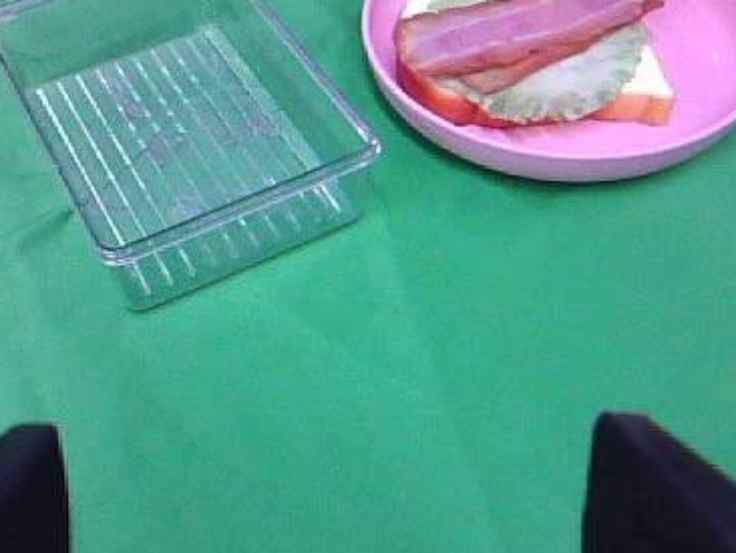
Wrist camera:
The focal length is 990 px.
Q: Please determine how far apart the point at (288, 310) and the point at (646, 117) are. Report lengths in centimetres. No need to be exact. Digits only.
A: 21
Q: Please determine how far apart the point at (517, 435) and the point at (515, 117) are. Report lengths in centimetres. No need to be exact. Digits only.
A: 17
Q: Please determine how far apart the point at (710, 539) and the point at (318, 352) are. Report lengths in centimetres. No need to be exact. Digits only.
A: 34
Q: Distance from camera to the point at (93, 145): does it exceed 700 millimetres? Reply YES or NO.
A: NO
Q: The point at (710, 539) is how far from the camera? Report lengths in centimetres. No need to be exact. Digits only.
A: 9
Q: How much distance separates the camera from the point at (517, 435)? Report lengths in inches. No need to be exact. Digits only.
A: 16
